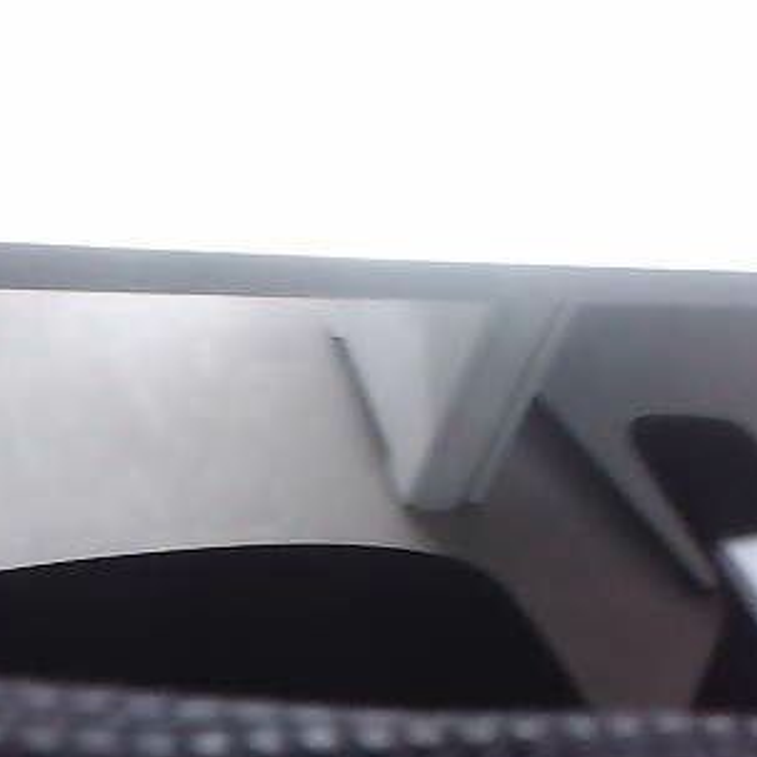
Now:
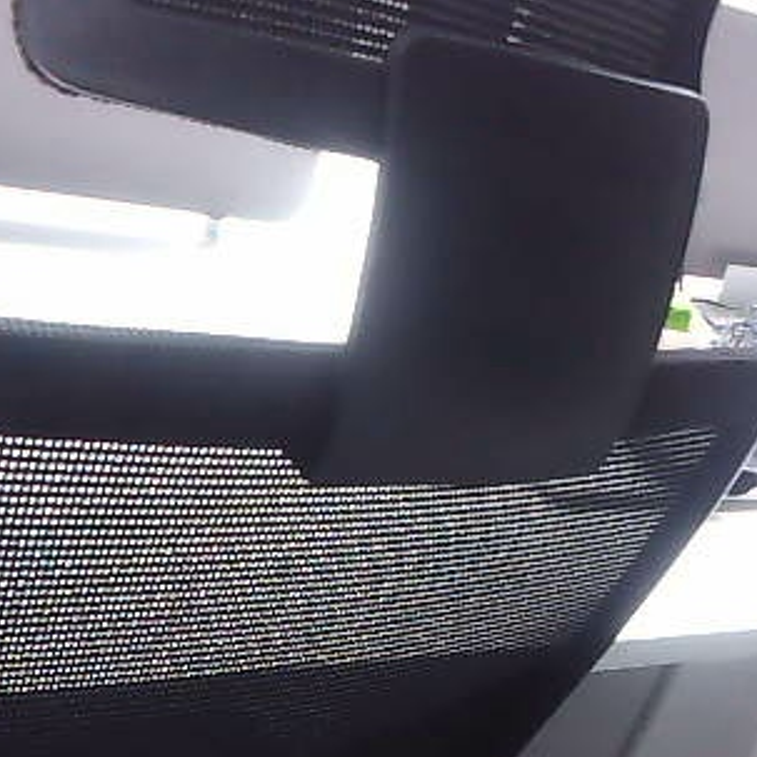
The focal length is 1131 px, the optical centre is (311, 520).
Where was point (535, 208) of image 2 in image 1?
out of view
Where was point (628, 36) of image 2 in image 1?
out of view
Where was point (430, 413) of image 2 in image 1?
out of view
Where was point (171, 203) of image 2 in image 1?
out of view
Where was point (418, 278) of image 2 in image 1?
out of view
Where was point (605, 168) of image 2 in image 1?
out of view
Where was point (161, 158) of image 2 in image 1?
out of view
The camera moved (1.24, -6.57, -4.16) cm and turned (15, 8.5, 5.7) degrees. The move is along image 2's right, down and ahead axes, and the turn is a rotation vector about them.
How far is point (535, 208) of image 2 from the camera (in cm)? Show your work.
Same point in image 1: out of view, so can't triangulate
Depth by eye: about 35.4 cm
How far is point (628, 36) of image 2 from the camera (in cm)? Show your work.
Same point in image 1: out of view, so can't triangulate
Depth by eye: about 43.4 cm
